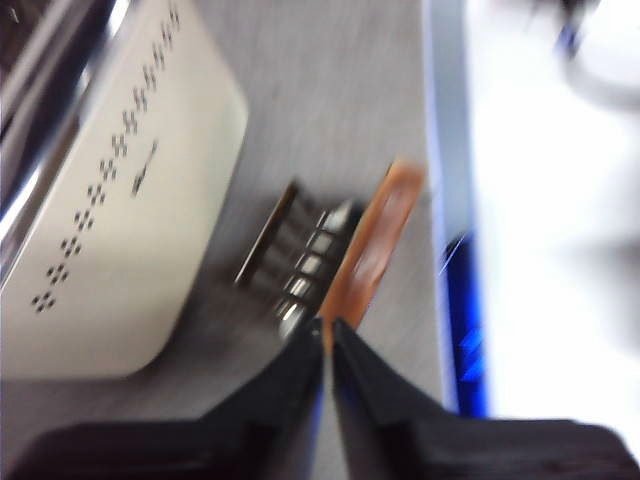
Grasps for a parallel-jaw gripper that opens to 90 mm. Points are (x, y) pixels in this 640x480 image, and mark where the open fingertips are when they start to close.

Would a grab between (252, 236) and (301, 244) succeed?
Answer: Yes

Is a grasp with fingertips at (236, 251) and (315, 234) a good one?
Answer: Yes

